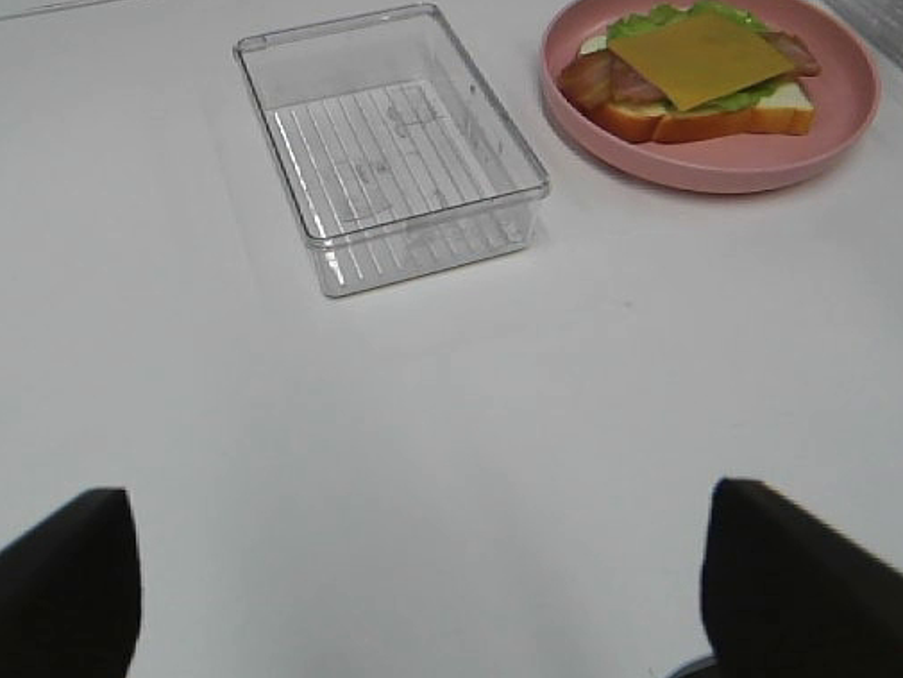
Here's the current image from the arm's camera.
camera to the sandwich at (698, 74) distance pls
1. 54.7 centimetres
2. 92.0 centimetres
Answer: 1
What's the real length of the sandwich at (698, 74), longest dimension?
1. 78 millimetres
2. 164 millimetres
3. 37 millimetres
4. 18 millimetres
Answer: 2
